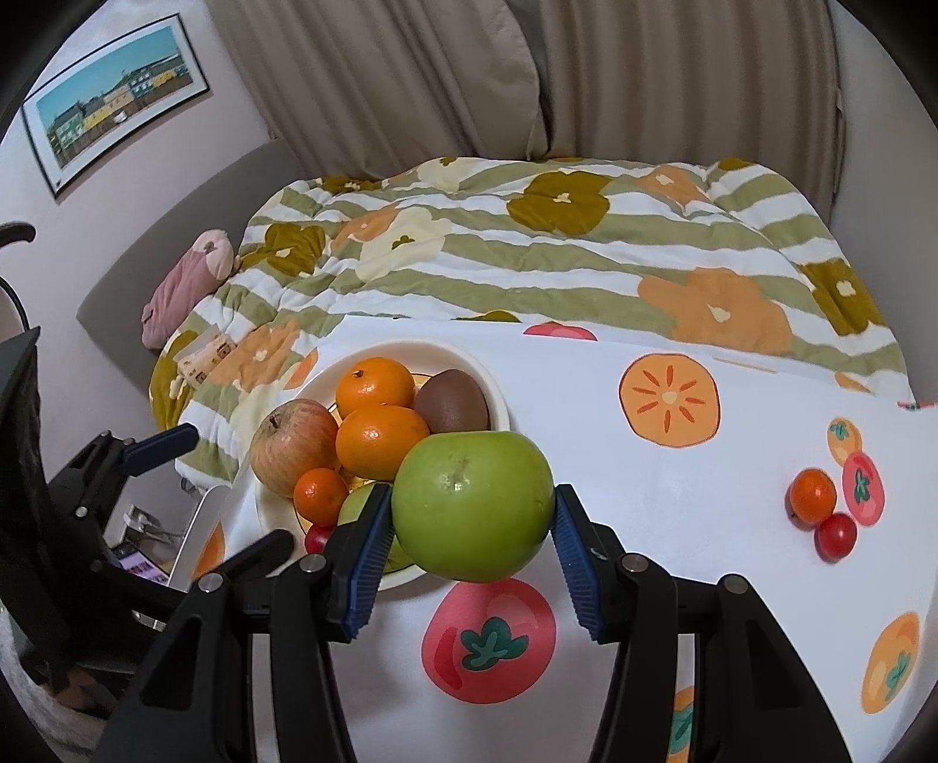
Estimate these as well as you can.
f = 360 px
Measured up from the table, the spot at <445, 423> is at 38 mm.
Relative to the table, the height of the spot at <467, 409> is 39 mm.
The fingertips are 98 mm off the table.
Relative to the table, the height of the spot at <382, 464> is 59 mm.
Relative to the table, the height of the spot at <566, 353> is 0 mm.
